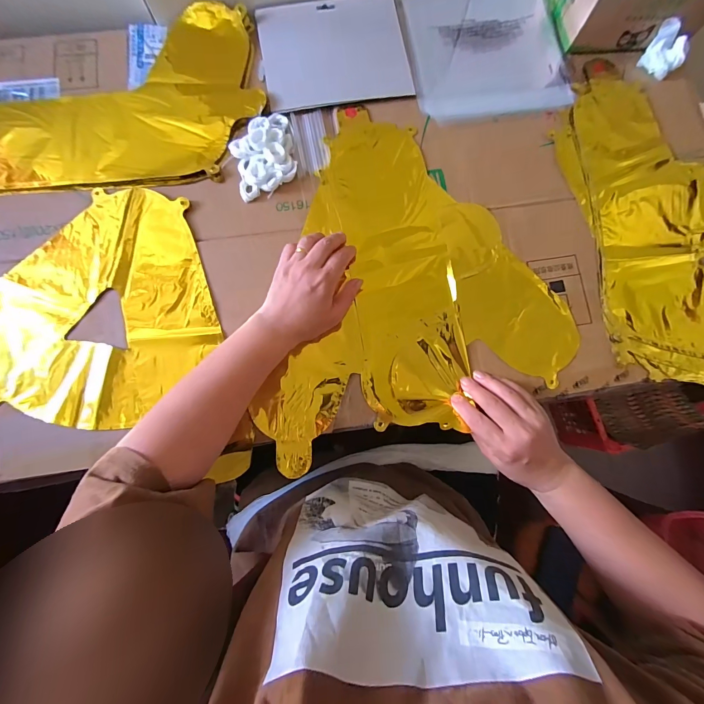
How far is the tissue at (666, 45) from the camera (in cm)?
45.6
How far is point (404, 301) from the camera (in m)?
0.417
